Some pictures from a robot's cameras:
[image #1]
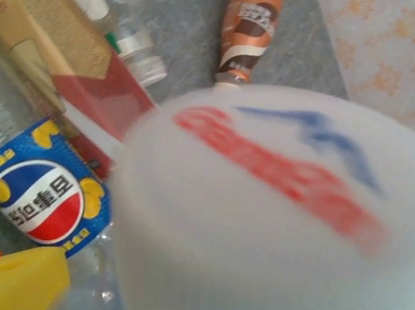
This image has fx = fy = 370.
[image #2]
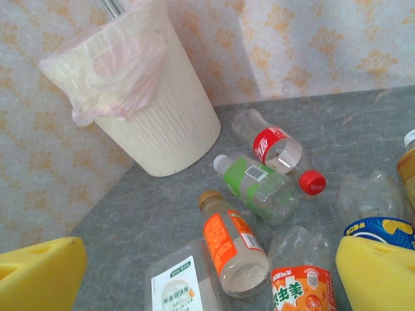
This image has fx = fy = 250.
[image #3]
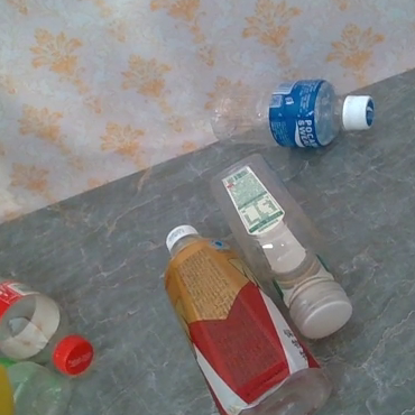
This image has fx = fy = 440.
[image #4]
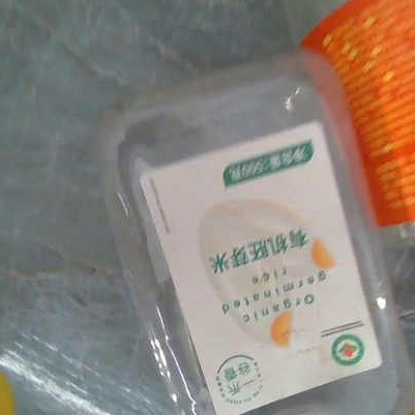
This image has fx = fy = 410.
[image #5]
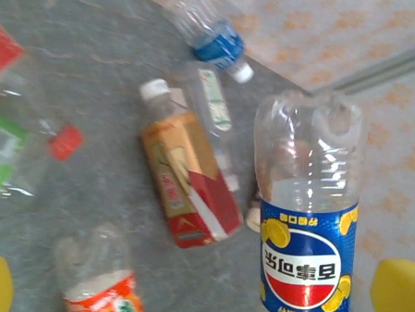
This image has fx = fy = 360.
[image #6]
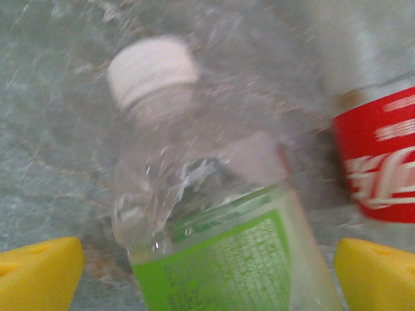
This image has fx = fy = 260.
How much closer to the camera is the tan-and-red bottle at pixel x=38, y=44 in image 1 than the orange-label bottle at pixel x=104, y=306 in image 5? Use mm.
35 millimeters
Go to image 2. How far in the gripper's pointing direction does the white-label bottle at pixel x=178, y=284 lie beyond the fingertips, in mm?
120 millimeters
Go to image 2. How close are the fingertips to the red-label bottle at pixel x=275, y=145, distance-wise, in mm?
291 millimeters
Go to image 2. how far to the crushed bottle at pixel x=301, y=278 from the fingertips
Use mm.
164 millimeters
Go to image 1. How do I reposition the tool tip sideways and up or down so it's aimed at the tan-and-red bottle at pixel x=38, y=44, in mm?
Left by 123 millimeters / up by 20 millimeters
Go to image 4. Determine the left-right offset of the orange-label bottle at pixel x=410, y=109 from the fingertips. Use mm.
Right by 62 millimeters
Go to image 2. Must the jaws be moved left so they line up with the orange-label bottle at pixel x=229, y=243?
No
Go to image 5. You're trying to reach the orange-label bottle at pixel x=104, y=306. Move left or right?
Left
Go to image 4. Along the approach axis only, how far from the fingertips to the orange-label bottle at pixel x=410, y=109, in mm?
66 millimeters
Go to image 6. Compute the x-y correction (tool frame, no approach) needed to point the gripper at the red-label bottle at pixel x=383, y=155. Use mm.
Right by 54 millimeters / up by 38 millimeters
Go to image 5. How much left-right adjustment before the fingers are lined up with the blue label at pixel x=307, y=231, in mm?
Right by 66 millimeters
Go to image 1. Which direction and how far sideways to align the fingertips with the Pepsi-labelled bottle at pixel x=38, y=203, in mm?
Left by 114 millimeters
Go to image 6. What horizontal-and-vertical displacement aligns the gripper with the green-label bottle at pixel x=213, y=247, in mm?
Right by 1 millimeter / up by 23 millimeters
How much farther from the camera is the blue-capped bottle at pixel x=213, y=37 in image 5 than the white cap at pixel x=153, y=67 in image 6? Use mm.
416 millimeters
